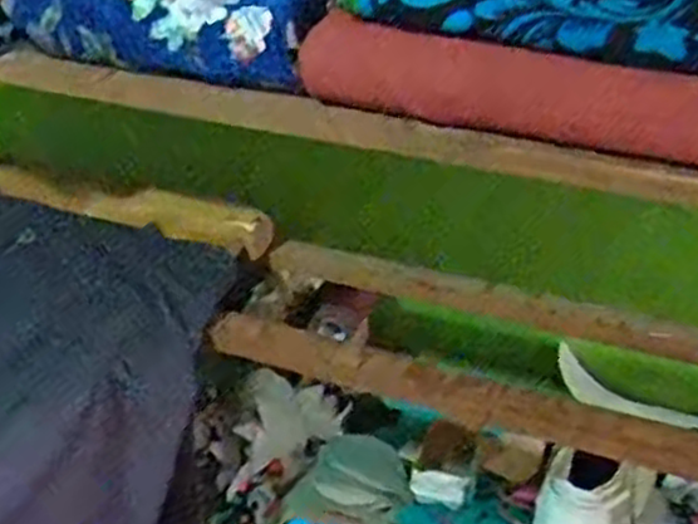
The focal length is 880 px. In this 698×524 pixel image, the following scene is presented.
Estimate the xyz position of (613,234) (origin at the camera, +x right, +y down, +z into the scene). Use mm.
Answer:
(213, -22, 698)

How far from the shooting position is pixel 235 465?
975 mm

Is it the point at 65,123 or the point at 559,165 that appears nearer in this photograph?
the point at 559,165

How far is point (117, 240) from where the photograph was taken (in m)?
0.885

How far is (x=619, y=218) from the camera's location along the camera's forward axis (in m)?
0.664

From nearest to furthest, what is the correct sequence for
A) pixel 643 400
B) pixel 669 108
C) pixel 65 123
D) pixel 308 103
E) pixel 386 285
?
pixel 669 108 < pixel 308 103 < pixel 386 285 < pixel 643 400 < pixel 65 123

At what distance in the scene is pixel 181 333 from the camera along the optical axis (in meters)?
0.851

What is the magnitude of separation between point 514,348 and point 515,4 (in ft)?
1.929

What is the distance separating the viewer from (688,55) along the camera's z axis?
0.598 metres

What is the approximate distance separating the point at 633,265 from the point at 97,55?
487 mm

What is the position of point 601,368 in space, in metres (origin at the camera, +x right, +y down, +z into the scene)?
(0.305, 0.129, 1.049)

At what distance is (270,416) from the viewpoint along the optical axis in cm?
102.6

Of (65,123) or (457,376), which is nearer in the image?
(457,376)

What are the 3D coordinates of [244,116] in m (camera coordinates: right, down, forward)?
(-0.086, -0.120, 0.723)

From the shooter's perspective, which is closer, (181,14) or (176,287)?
(181,14)

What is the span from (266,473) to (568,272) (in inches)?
16.20

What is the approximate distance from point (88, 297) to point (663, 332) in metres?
0.538

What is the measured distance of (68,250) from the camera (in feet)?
2.852

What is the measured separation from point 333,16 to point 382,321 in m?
0.594

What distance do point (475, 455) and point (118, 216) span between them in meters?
0.478

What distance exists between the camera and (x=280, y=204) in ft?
3.279

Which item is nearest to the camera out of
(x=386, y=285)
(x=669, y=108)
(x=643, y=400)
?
(x=669, y=108)

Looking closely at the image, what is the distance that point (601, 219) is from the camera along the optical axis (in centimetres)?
67.8
